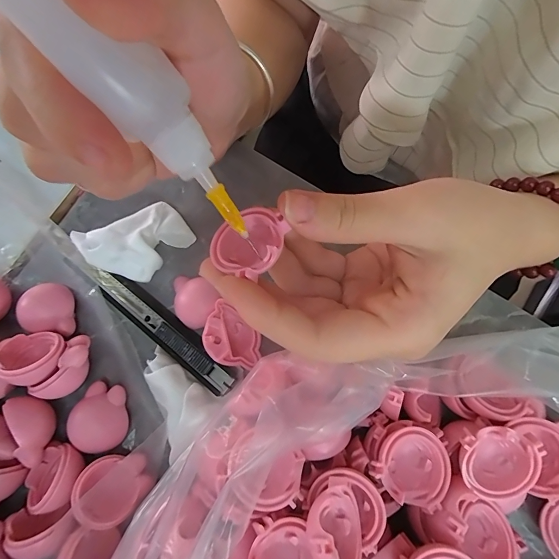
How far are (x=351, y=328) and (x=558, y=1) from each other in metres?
0.180

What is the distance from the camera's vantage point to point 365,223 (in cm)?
13.4

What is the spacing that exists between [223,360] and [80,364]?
0.235ft

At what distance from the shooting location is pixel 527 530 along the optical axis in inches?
6.68

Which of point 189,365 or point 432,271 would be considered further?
point 189,365

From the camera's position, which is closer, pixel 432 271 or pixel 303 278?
pixel 432 271

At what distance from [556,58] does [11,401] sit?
0.311 metres

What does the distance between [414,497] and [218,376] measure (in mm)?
101

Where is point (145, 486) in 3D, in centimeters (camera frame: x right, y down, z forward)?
(-6.5, 10.1, 17.4)

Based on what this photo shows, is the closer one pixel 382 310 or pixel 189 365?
pixel 382 310

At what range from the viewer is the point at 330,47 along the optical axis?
1.099 feet

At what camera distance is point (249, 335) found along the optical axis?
0.609ft

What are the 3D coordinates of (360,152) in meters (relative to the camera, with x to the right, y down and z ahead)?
(0.055, -0.086, 0.242)

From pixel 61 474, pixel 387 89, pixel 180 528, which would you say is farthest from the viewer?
pixel 387 89

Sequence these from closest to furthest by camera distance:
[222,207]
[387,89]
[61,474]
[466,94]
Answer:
[222,207] → [61,474] → [387,89] → [466,94]

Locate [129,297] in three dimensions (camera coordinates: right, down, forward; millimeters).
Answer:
(-81, 10, 193)

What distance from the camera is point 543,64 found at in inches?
6.93

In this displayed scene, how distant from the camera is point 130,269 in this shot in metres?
0.192

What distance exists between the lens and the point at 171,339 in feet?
0.605

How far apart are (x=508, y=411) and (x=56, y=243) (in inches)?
9.52

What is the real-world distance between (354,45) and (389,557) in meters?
0.299

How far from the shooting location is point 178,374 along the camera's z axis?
0.178m

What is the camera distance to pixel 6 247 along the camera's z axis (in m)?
0.209
